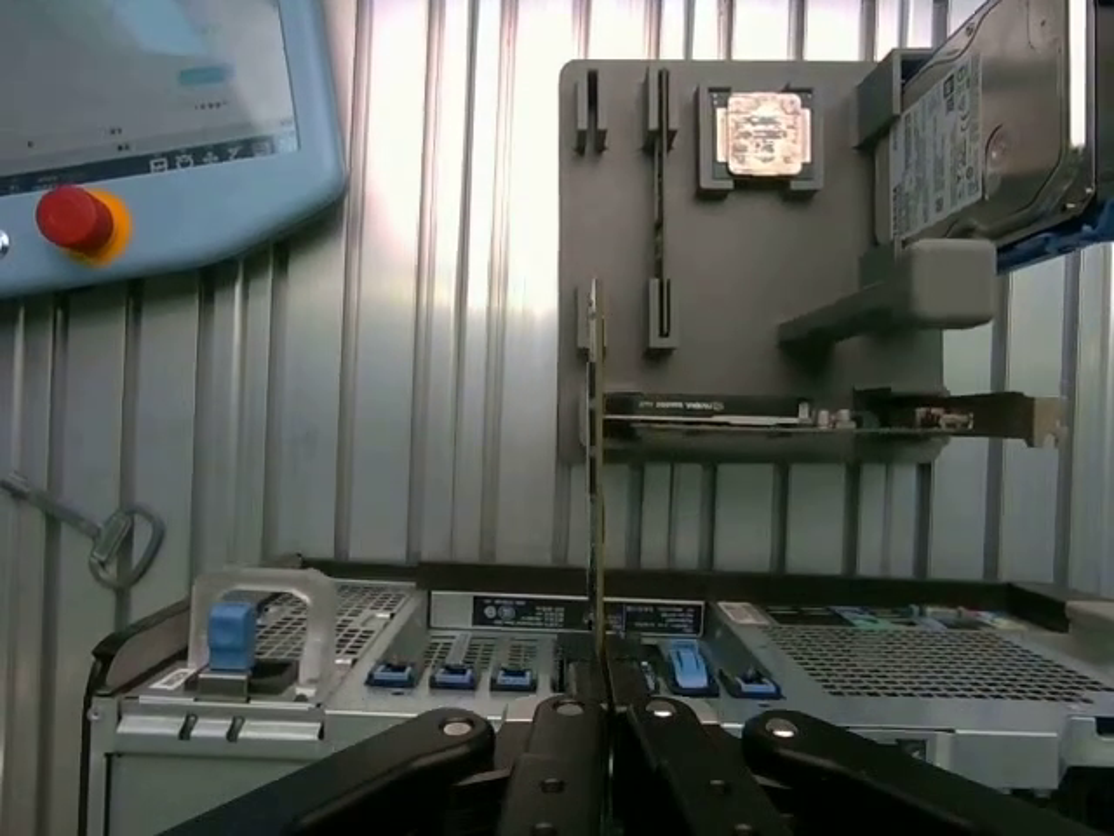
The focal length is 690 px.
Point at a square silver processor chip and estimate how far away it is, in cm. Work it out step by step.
Pixel: (768, 122)
Edge pixels: (768, 93), (768, 176)
Apparent size = 176 - 93 = 83 px
Actual size ~ 4.4 cm
Depth = focal length * actual size / apparent size = 690 * 4.4 / 83 = 36.6 cm
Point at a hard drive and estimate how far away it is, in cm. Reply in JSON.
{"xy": [987, 155], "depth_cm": 26.8}
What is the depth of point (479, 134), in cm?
37.4
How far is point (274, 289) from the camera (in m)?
0.372
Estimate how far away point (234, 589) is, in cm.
23.6
